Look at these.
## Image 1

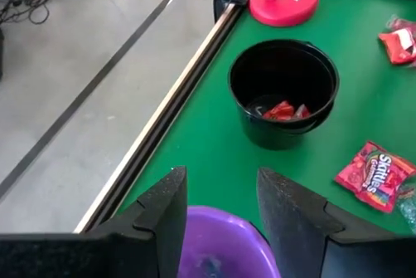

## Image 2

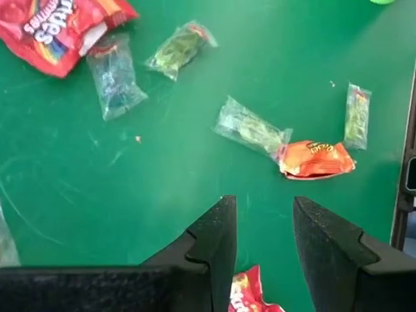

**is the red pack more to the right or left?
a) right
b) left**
b) left

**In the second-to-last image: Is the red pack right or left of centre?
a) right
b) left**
a) right

